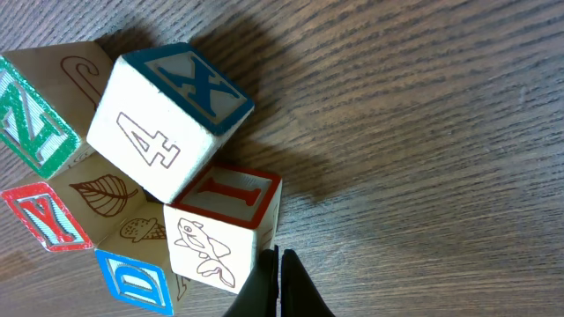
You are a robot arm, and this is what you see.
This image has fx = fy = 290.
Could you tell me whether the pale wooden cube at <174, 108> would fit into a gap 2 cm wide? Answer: No.
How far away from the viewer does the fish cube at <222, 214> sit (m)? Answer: Approximately 0.083 m.
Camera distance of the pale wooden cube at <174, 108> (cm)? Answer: Approximately 6.7 cm.
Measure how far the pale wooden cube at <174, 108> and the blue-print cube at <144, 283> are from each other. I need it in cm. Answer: Approximately 7.7 cm.
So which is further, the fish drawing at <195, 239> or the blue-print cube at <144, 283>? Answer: The blue-print cube.
